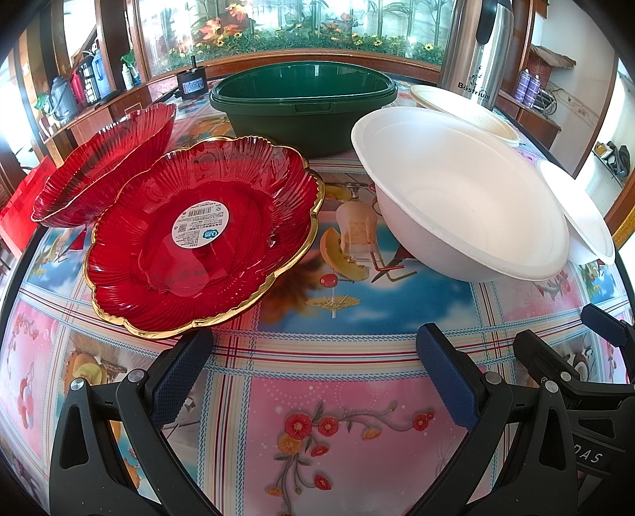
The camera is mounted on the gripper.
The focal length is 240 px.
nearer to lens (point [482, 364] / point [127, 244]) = point [482, 364]
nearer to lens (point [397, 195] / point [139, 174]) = point [397, 195]
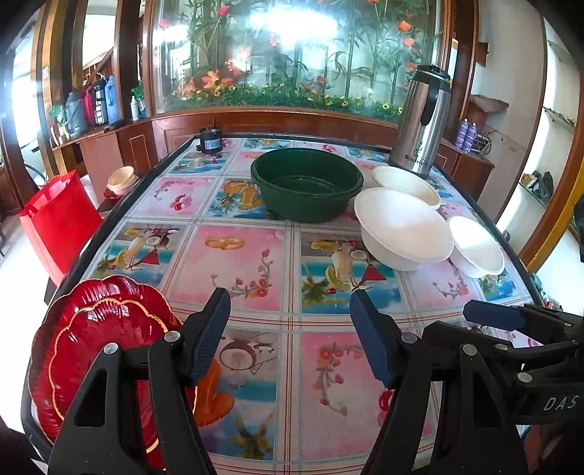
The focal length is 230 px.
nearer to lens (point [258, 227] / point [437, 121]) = point [258, 227]
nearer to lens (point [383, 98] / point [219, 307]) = point [219, 307]
